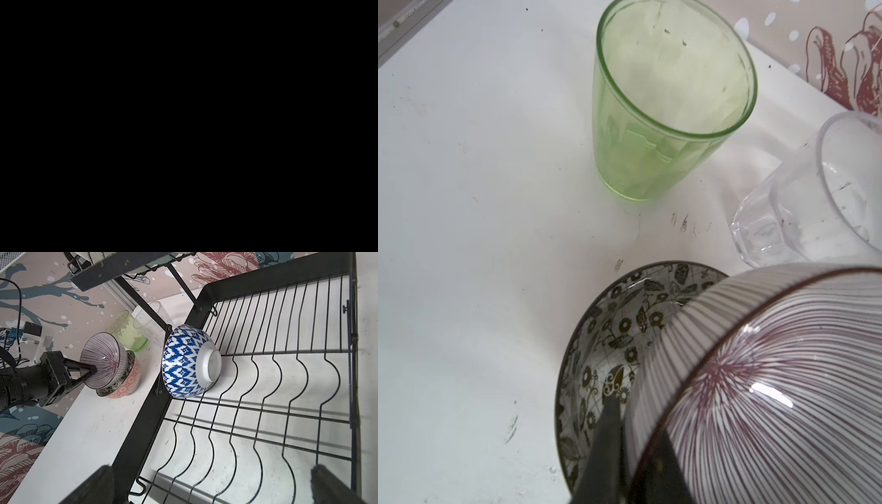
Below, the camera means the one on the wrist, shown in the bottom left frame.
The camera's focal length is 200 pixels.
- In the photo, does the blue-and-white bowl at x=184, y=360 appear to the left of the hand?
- yes
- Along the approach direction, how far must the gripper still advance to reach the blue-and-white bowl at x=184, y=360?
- About 19.1 cm, forward only.
